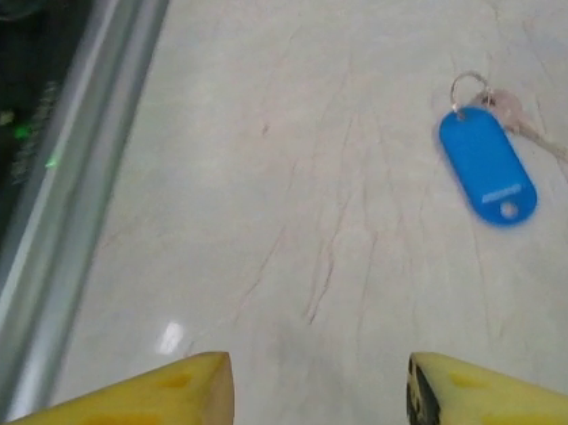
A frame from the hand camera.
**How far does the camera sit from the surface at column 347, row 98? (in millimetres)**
206

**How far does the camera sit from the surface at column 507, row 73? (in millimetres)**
201

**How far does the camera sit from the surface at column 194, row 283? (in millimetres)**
181

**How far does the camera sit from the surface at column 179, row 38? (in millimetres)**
233

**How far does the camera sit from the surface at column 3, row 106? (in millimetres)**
200

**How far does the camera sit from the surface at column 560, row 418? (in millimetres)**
68

